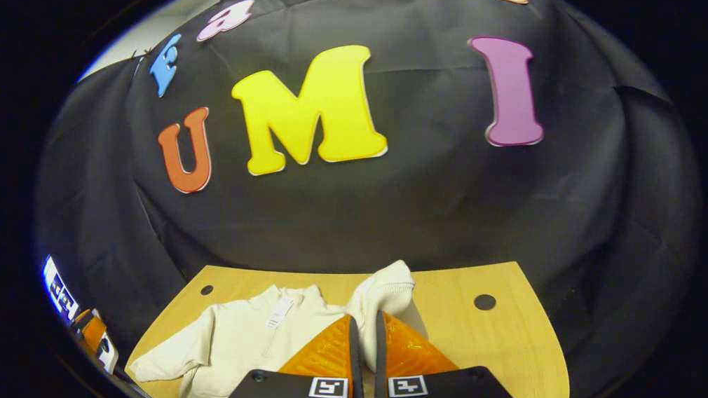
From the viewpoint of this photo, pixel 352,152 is 48.9 centimetres away.
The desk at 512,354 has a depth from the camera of 24.3 centimetres.
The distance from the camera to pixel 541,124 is 36.3 centimetres.
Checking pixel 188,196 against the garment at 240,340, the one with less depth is the garment at 240,340.
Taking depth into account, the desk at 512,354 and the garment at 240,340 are 59.9 centimetres apart.
